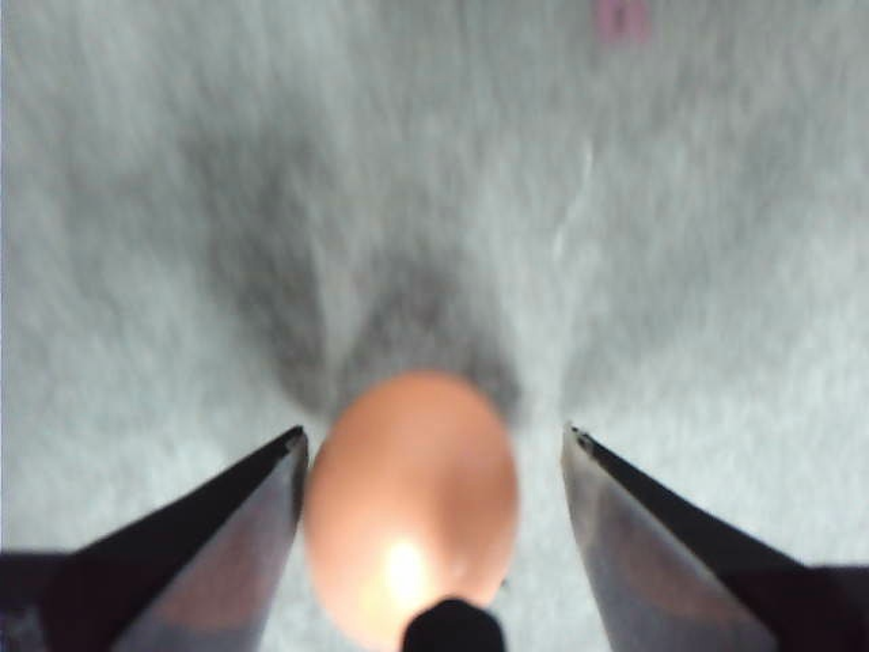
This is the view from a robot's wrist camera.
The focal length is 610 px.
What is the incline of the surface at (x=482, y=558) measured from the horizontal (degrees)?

49

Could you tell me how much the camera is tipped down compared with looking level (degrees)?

71

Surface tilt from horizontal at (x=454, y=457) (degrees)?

42

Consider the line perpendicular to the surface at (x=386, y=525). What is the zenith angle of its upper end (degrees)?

29

